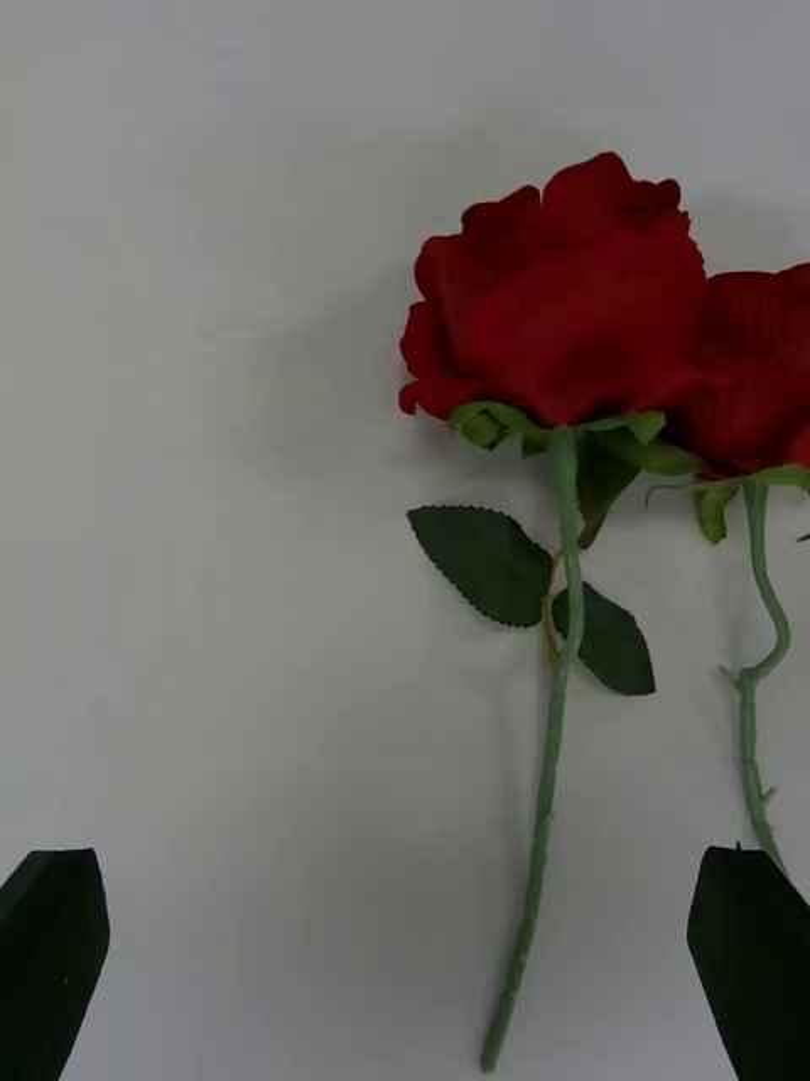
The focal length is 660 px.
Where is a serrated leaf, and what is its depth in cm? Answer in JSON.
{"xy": [490, 561], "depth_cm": 22.5}
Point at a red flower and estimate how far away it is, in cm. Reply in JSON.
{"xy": [758, 340], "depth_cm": 18.3}
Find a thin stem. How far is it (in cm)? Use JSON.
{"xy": [564, 445], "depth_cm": 19.5}
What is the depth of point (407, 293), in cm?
21.5
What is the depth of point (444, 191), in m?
0.214
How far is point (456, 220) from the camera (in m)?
0.216
